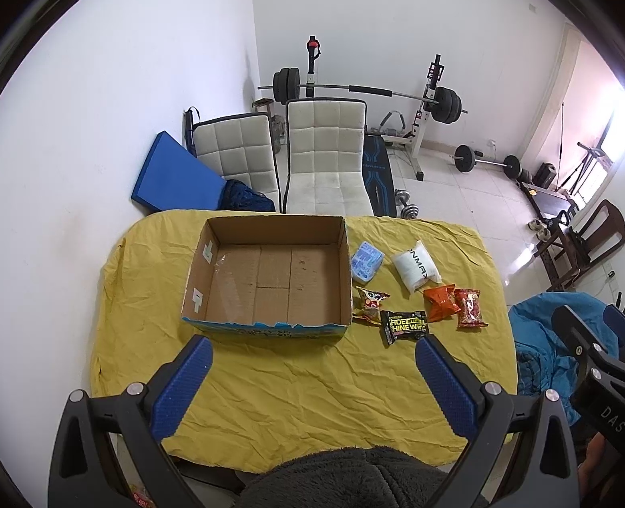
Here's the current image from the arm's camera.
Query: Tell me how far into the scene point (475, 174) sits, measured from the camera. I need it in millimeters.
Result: Around 1804 millimeters
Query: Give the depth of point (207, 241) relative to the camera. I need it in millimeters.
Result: Around 525 millimeters
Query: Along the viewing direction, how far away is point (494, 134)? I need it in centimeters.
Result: Around 160.8 centimeters
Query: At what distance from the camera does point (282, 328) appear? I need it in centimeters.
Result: Around 40.7 centimeters
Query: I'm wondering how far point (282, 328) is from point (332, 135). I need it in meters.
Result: Around 0.689 meters
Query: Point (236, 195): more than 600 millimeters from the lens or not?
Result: Yep
